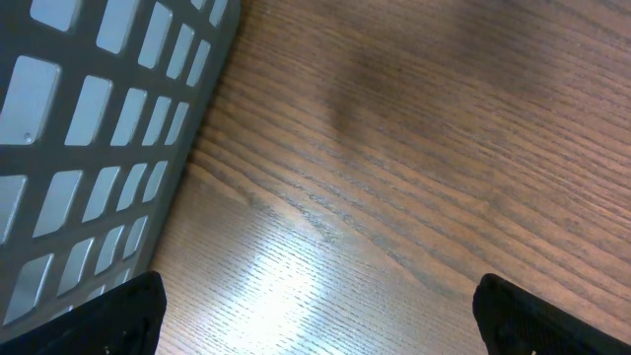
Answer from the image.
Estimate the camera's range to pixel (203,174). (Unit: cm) 24 cm
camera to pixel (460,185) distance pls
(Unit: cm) 21 cm
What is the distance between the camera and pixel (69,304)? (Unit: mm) 151 mm
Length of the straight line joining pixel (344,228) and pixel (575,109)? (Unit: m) 0.17 m
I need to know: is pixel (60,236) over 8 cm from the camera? yep
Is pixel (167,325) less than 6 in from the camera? nope
